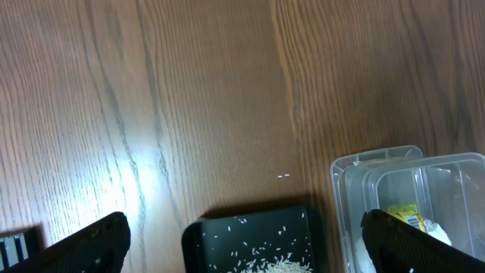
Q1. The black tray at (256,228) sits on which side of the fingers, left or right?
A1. right

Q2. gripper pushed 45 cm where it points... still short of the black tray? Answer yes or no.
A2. no

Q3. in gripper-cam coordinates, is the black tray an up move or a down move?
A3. down

